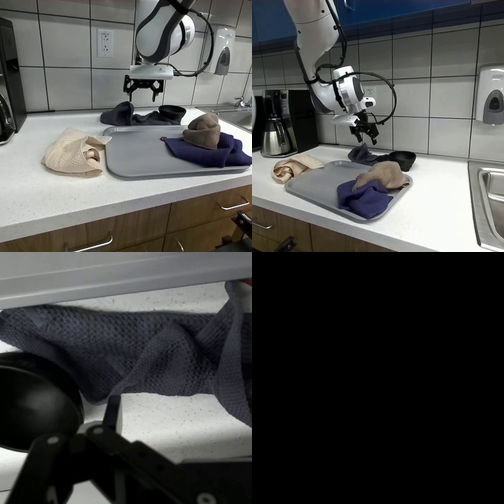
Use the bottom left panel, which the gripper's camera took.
Q1. Are the camera and the black bowl @ (14, 406) separated by more than 200mm?
A1. yes

Q2. distance camera the rumpled dark grey-blue cloth @ (161, 353)
(in millimeters) Number only.
A2. 228

Q3. Estimate the camera's range to the surface at (214, 433). (in millimeters) Number only.
A3. 342

Q4. Verify: the surface at (221, 414) has smaller depth from the camera than the surface at (139, 379).
A4. no

Q5. camera to the surface at (23, 451) distance pls
(in millimeters) Number only.
A5. 286

Q6. Which is farther away in this picture, the surface at (29, 308) or the surface at (231, 381)?
A6. surface at (29, 308)

Q7. what is distance of the surface at (170, 341) to the camera
(in millimeters) Number only.
A7. 221

Q8. How far do you reckon the surface at (139, 379) is from the surface at (214, 433) (millimeters)? Number only.
A8. 170

